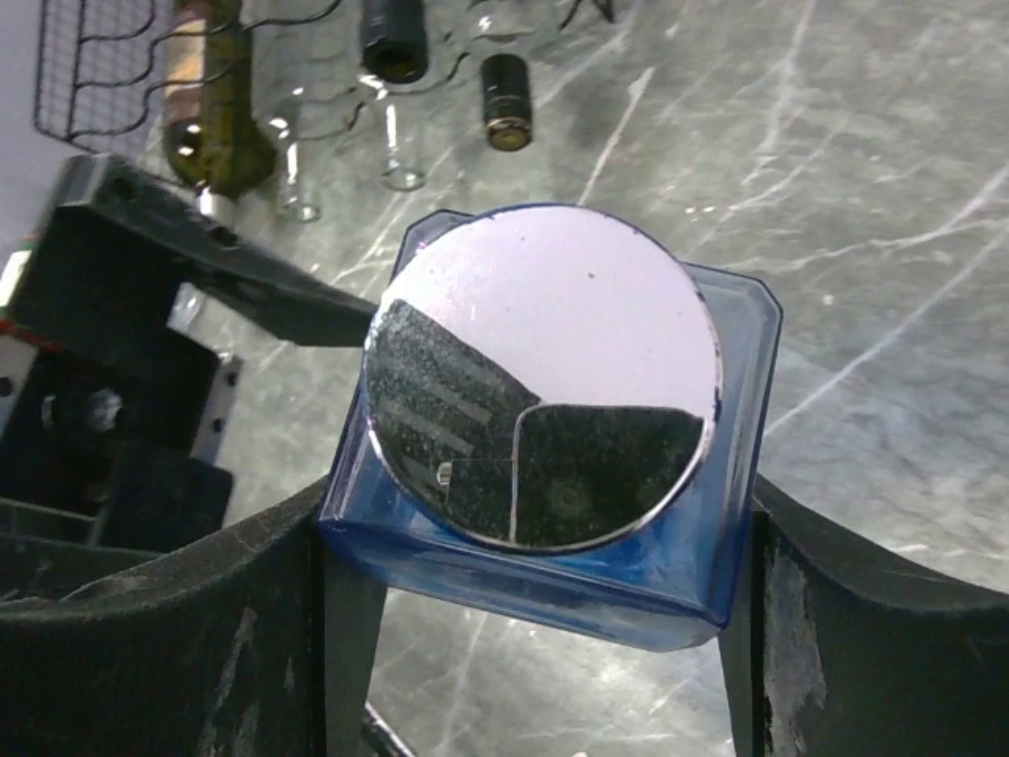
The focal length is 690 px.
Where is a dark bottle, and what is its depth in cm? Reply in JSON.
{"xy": [216, 149], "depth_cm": 51.1}
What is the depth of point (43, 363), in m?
0.208
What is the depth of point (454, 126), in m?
0.482
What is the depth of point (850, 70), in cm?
35.6
